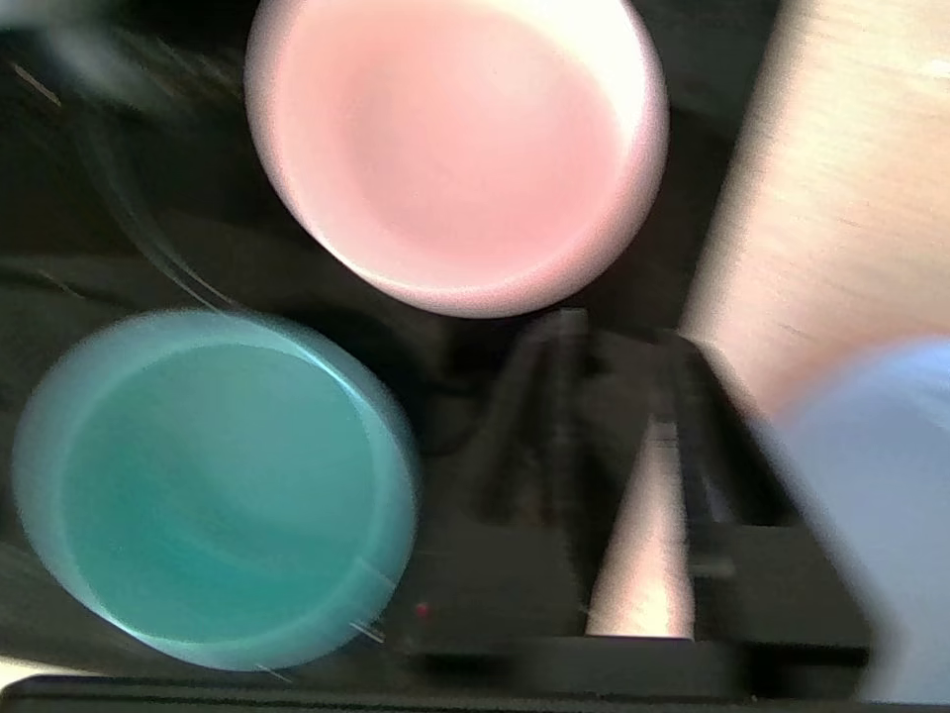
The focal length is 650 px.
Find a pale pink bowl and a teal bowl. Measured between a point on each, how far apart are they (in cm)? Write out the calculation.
Pale pink bowl: at (457, 117), depth ≈ 24.0 cm
Teal bowl: at (216, 461), depth ≈ 25.1 cm
Offset across the image ≈ 16.3 cm
Depth offset = 25.1 - 24.0 = 1.1 cm
Straight-line distance = sqrt(offset across the image^2 + depth offset^2) = sqrt(16.3^2 + 1.1^2) = 16.3 cm
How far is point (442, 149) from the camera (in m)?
0.241
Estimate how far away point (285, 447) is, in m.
0.254
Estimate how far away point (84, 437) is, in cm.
23.4
